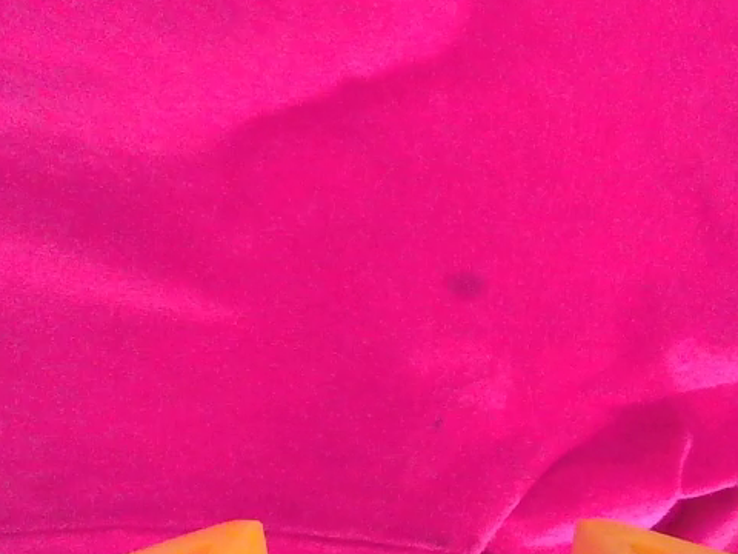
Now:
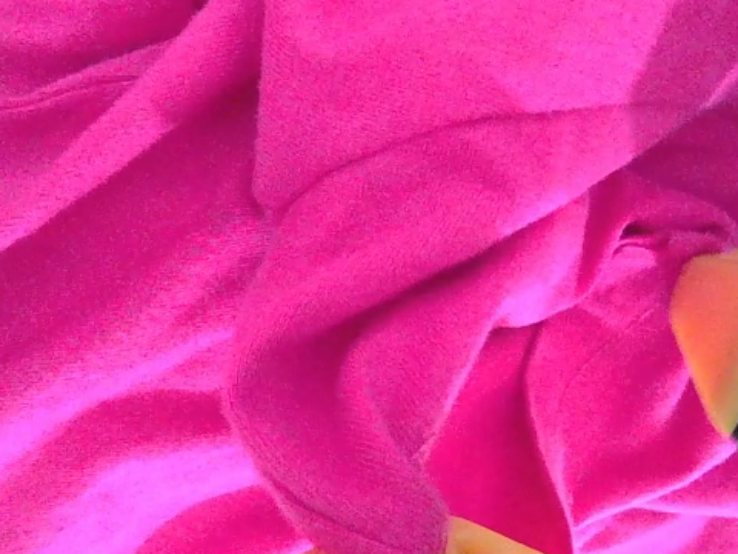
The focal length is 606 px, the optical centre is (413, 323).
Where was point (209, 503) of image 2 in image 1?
out of view
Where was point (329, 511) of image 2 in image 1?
moved
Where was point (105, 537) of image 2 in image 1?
out of view
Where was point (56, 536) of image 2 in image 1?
out of view
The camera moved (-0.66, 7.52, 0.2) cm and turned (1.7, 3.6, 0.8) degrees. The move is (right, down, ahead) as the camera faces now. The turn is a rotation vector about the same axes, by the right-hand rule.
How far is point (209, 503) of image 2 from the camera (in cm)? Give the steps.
In image 1: out of view, so can't triangulate
Estimated depth ≈ 15.0 cm
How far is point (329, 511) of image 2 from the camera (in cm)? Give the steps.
In image 1: it moved, so can't triangulate
Estimated depth ≈ 8.0 cm
